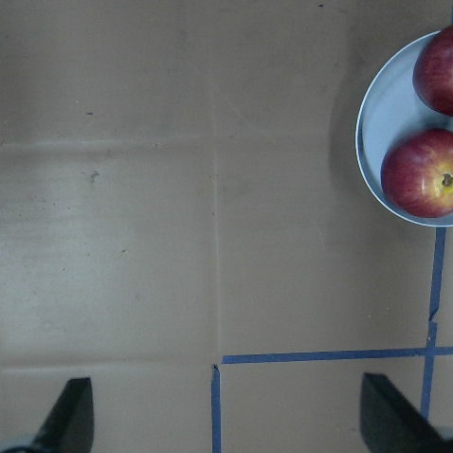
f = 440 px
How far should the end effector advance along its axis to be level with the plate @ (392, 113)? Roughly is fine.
Around 28cm to go.
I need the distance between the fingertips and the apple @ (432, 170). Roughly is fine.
That's about 30cm.
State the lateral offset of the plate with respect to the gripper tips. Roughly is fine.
My estimate is 18cm to the right.
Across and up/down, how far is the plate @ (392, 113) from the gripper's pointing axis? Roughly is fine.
It's 18cm to the right and 14cm up.
